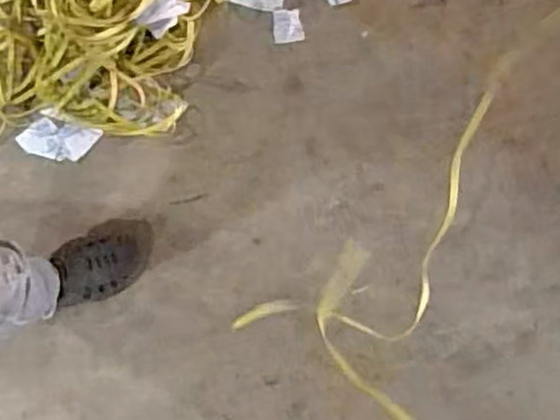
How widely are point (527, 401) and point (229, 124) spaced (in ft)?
2.47

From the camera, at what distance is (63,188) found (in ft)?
4.52

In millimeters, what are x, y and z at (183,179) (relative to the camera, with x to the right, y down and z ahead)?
(-195, -64, 1381)

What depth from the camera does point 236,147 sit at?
138.7cm

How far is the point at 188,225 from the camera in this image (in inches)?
53.79

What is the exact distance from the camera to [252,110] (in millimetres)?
1397

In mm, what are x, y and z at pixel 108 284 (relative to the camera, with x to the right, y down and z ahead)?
(-325, 137, 1310)

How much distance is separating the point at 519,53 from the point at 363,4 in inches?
12.92

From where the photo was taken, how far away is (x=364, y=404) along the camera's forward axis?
131.7 cm

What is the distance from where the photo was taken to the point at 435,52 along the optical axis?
1.42 meters

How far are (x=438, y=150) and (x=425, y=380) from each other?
436 mm

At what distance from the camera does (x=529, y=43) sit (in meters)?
1.42

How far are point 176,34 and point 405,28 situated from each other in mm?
469

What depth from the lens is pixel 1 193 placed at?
136.5 cm

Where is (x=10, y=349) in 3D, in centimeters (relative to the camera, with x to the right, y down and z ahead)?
(-51.7, 26.3, 132.5)

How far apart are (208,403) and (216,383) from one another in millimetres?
40

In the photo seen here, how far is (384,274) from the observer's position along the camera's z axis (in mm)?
1343

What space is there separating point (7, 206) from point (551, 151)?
1088 mm
